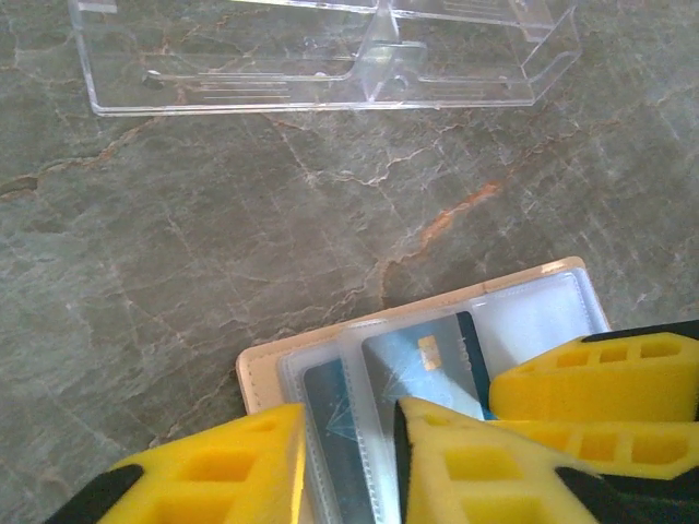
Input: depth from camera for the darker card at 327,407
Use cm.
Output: About 12.8 centimeters from the camera.
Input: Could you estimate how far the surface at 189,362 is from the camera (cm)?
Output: Approximately 12.5 centimeters.
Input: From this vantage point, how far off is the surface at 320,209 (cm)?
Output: 15.5 centimeters or so.
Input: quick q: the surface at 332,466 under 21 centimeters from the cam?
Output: yep
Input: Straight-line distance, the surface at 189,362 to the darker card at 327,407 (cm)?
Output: I get 4.3 centimeters.
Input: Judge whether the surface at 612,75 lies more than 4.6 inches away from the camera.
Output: yep
